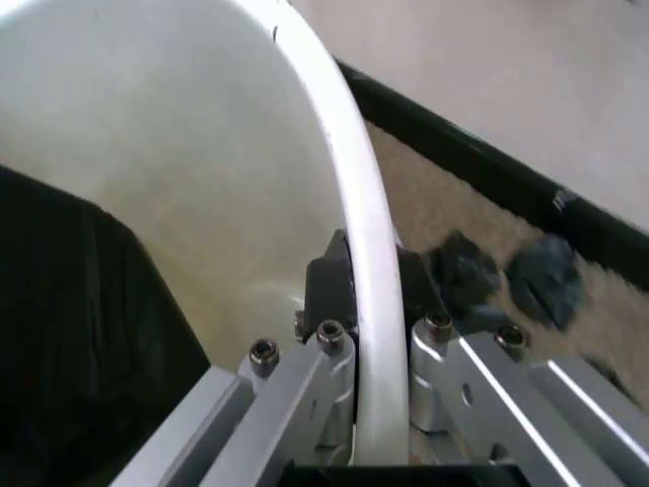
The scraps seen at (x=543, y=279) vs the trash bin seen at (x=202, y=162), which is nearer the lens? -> the trash bin
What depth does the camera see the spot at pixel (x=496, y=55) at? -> 25.0 cm
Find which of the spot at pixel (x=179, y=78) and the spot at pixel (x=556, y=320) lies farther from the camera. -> the spot at pixel (x=556, y=320)
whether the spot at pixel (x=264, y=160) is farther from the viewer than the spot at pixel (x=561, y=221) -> no
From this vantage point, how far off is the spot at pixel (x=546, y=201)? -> 31.0 cm
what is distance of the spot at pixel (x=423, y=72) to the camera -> 31.1 cm
